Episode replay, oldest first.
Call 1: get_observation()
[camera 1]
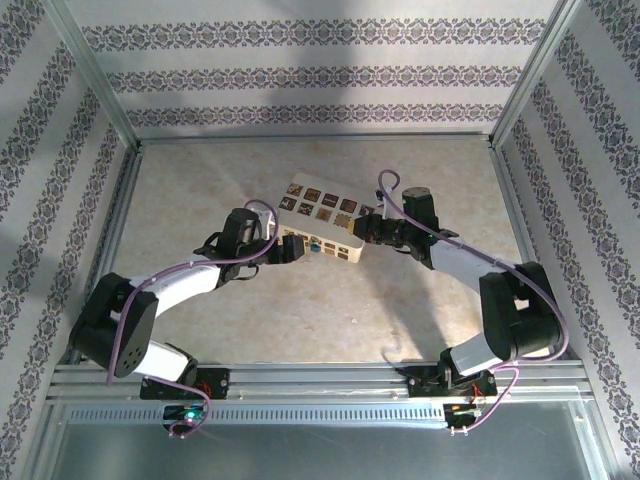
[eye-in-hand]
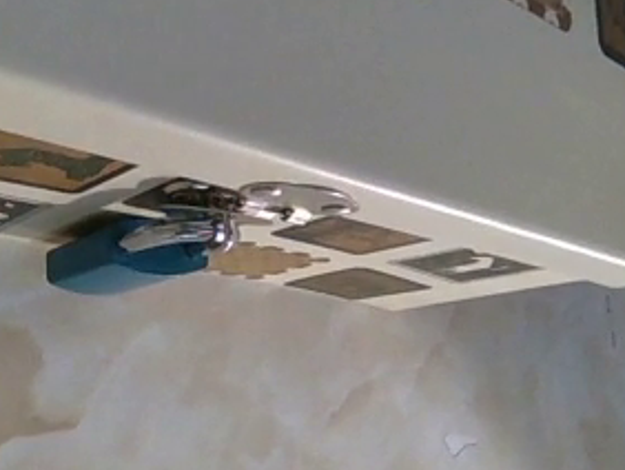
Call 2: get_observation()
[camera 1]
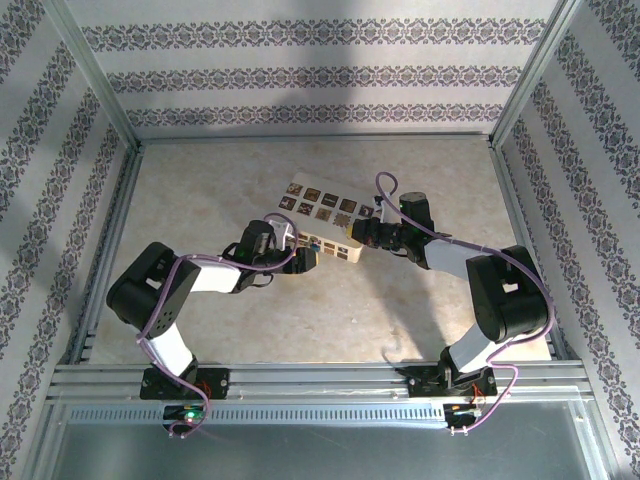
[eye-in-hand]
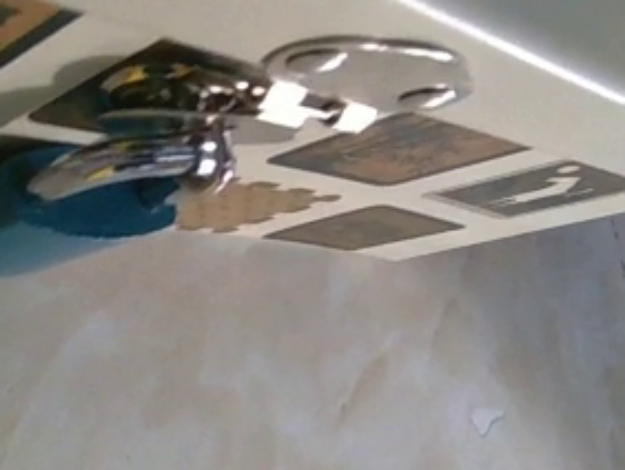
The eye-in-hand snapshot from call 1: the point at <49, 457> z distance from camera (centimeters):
17.9
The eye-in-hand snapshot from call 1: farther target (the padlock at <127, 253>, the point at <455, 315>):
point at <455, 315>
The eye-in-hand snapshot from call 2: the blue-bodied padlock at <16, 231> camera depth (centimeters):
9.9
